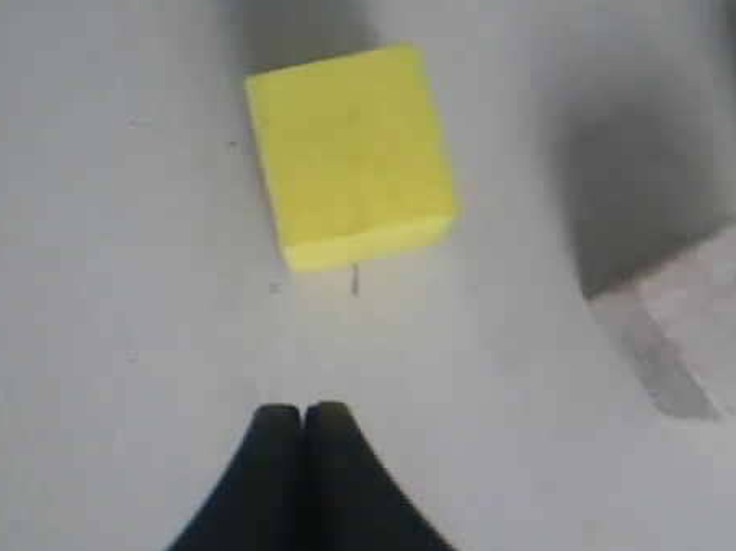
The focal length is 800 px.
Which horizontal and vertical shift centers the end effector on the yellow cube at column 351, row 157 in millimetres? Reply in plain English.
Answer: That's 20 millimetres to the right and 7 millimetres up.
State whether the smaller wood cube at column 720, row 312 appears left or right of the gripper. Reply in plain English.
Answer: It's right for the smaller wood cube at column 720, row 312.
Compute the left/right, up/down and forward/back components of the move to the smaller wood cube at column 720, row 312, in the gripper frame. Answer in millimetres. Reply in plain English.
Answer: Measured from the fingertips in the gripper frame, the smaller wood cube at column 720, row 312 lies 138 millimetres to the right, 39 millimetres down and 135 millimetres forward.
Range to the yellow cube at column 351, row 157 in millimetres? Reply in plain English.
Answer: Depth: 267 millimetres.
